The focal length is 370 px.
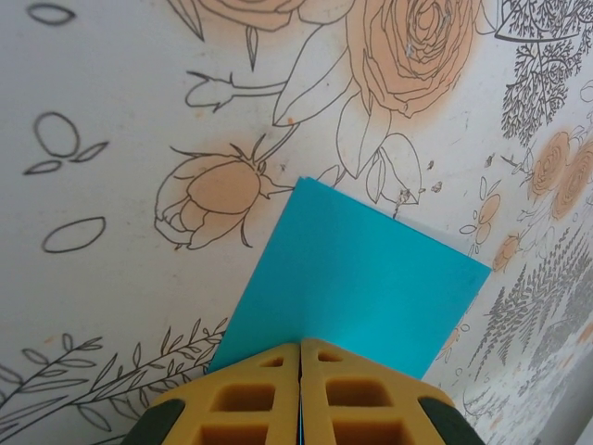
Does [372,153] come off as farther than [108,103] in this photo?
Yes

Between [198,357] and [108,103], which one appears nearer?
[108,103]

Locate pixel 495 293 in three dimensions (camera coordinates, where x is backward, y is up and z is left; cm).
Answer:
(-16.8, -3.3, -9.4)

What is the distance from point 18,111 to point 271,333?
0.063 meters

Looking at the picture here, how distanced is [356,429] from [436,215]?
0.069 meters

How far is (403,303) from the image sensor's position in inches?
4.43

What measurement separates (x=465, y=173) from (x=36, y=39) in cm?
10.6

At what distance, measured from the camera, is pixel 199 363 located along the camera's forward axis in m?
0.075

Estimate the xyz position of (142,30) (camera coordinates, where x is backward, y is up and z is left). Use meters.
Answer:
(-0.046, 0.025, 0.019)

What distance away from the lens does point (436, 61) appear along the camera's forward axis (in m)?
0.082

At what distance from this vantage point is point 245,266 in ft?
0.237

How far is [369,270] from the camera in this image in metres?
0.096

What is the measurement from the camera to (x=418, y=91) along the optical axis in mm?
82

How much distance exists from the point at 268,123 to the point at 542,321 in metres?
0.272

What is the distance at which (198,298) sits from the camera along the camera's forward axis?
0.069 metres

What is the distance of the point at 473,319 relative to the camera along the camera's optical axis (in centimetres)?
16.4

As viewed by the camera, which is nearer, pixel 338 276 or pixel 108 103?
pixel 108 103

